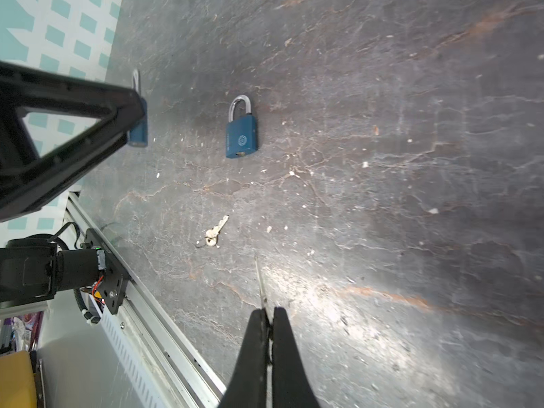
Of the two, the spot at pixel (360, 118) and the spot at pixel (209, 324), the one nearest the camera is the spot at pixel (360, 118).
The estimated depth of the spot at pixel (385, 85) from the camera is 170 mm.
The depth of the spot at pixel (189, 232) is 294 mm.
In this photo, of the spot at pixel (489, 189) and the spot at pixel (339, 108), the one closer to the camera is the spot at pixel (489, 189).
A straight line from the spot at pixel (385, 85) to the spot at pixel (360, 118) would be 27 mm long.
Between the spot at pixel (429, 328) and the spot at pixel (189, 232), the distance is 255 mm.
The spot at pixel (429, 328) has a depth from the camera of 147 mm.
The Euclidean distance from the spot at pixel (489, 189) to the spot at pixel (209, 324) measures 269 mm.
